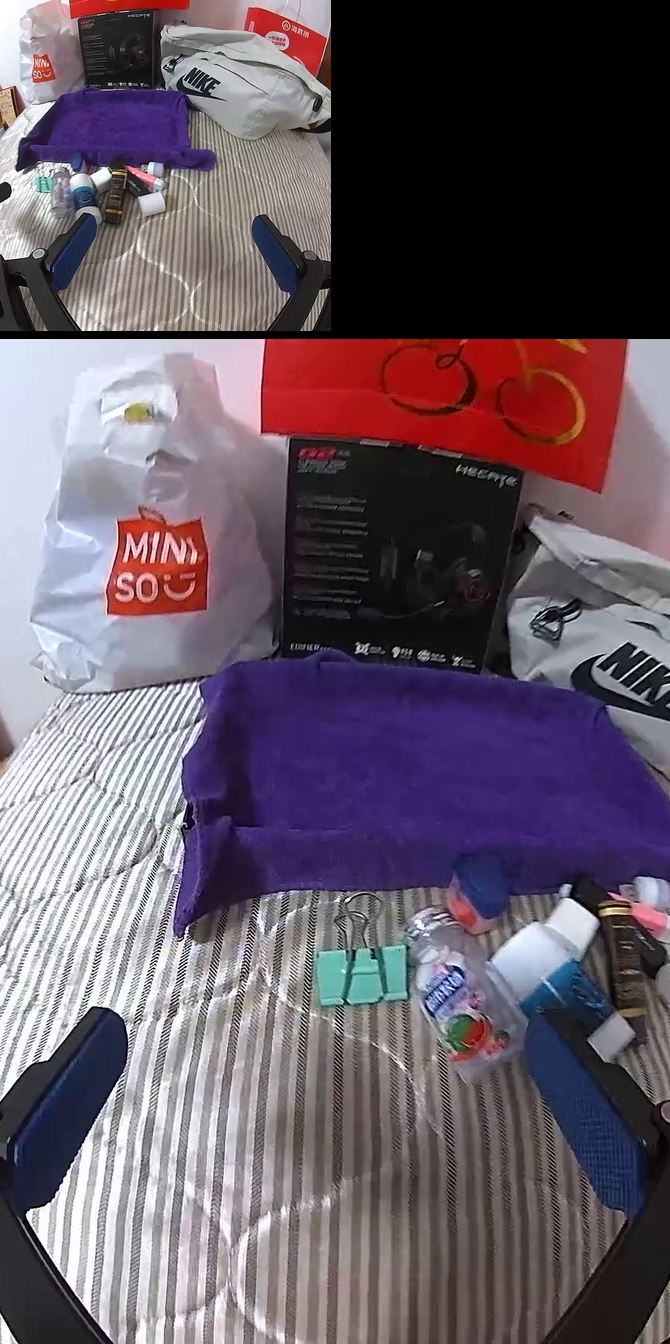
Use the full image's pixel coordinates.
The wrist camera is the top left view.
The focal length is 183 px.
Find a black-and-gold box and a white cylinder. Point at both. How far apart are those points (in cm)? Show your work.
Black-and-gold box: pixel (115, 198), depth: about 24.2 cm
White cylinder: pixel (152, 204), depth: about 23.3 cm
Offset across the image: about 5.4 cm
Depth offset = 24.2 - 23.3 = 0.9 cm
Straight-line distance = sqrt(offset across the image^2 + depth offset^2) = sqrt(5.4^2 + 0.9^2) = 5.5 cm
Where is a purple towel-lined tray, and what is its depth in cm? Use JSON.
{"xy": [117, 127], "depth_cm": 36.8}
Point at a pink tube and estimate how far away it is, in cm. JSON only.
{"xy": [144, 179], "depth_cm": 27.6}
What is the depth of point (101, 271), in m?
0.19
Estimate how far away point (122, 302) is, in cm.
16.3
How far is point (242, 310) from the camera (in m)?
0.16
